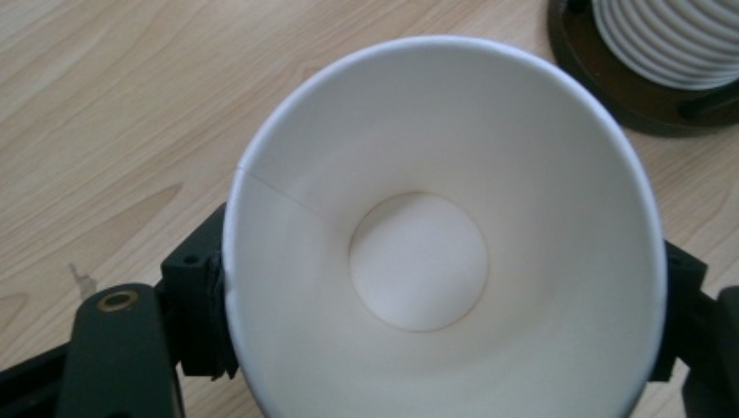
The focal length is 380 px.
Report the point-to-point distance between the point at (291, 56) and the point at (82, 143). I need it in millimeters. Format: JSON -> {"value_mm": 97}
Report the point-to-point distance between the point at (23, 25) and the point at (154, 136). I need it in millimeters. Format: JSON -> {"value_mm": 83}
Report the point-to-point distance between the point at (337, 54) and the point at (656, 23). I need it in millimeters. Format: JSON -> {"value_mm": 124}
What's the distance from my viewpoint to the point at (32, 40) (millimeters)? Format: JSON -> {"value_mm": 168}
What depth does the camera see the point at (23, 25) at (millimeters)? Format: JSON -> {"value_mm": 170}
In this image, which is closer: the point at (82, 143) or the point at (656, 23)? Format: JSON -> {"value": "point at (656, 23)"}
